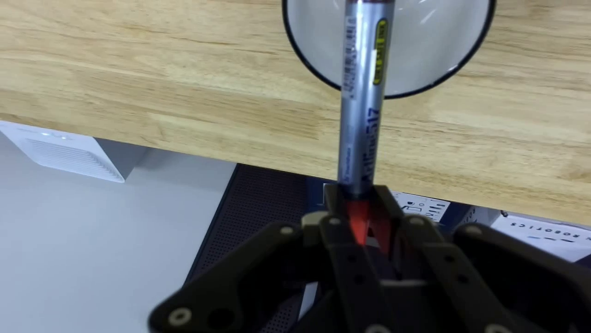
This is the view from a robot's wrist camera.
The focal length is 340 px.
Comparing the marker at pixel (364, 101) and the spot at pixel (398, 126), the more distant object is the spot at pixel (398, 126).
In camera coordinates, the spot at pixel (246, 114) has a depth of 369 mm.
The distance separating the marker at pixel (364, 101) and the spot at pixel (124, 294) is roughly 1057 mm.
